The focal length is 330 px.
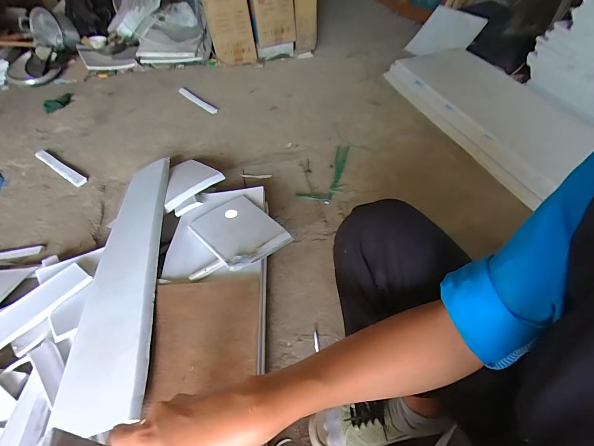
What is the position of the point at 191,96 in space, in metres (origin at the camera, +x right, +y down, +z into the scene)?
(-0.446, -0.535, 1.383)

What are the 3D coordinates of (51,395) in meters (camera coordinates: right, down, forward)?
(-0.443, 0.311, 0.588)

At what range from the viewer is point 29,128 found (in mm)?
1279

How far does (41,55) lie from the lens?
1510mm

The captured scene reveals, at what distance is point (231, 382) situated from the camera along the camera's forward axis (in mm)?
541

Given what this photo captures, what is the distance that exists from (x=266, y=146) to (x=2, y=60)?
1379mm

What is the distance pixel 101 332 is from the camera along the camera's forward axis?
0.618 m

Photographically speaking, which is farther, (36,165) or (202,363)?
(36,165)

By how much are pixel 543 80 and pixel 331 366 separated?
1.464 meters

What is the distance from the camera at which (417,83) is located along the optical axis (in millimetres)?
1387

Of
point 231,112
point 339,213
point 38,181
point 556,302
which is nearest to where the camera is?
point 556,302

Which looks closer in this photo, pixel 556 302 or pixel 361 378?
pixel 556 302

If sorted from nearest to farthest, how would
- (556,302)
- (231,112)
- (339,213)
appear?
(556,302)
(339,213)
(231,112)

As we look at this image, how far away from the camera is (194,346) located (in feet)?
1.915

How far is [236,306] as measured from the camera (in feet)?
2.073

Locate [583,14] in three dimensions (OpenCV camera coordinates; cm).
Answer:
(97.1, -70.5, 110.4)

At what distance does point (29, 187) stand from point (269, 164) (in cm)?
76.3

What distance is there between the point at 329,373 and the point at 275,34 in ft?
5.514

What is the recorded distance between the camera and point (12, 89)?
148.0 cm

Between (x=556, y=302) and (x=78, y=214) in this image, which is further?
(x=78, y=214)

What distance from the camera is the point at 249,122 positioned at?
1.393 m

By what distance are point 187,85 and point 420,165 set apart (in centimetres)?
110.0

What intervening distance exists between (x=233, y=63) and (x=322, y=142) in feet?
2.511
